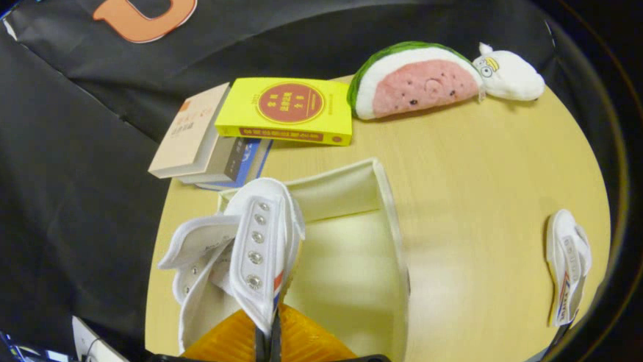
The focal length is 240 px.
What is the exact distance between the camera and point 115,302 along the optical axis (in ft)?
1.845

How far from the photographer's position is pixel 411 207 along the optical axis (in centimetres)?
36.7

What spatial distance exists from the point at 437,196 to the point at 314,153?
259 mm

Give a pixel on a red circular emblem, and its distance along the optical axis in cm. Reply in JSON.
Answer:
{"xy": [288, 108], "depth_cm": 45.3}

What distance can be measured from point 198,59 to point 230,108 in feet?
1.092

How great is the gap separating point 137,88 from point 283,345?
923mm

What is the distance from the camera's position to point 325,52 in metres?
0.608

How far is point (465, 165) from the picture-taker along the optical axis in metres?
0.377

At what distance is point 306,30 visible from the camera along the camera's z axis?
53.6cm

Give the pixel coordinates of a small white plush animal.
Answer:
[508, 75]

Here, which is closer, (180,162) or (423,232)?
(423,232)

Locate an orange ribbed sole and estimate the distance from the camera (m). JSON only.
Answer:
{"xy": [306, 340], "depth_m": 0.087}

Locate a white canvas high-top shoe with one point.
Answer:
[240,252]

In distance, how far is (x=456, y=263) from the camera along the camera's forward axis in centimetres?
29.6

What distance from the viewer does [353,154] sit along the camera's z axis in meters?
0.456

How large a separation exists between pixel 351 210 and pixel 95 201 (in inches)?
34.66

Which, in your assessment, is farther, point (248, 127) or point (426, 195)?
point (248, 127)

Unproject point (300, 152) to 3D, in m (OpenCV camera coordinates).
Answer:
(-0.044, -0.069, 0.496)

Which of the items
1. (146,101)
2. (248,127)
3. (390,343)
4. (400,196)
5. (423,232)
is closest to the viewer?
(390,343)

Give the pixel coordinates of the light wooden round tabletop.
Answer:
(483,171)

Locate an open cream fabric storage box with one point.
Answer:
(380, 222)

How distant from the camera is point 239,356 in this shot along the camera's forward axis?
0.068m

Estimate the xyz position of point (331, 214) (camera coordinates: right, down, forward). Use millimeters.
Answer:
(15, 57, 352)
